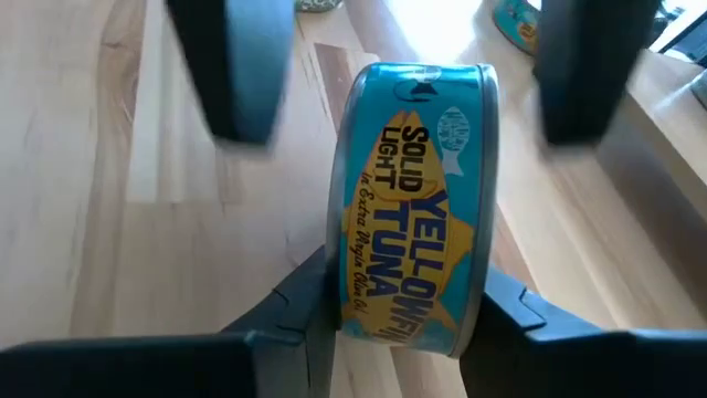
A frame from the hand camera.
Measured from the camera, the spot at (591, 180) is 0.249 m away.
From the viewpoint of this photo, the spot at (610, 189) is 0.252 m away.
Going straight from the spot at (590, 160) to the spot at (404, 179) covers 0.255 m.
The spot at (361, 44) appears at a camera distance of 0.234 m.
